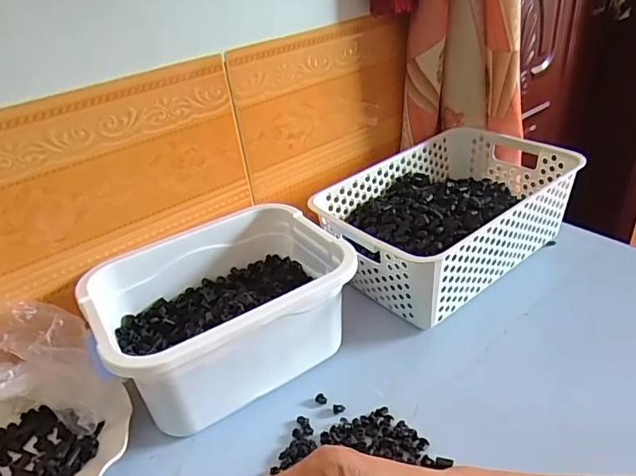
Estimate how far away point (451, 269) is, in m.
0.580
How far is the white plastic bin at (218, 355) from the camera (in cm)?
52.3
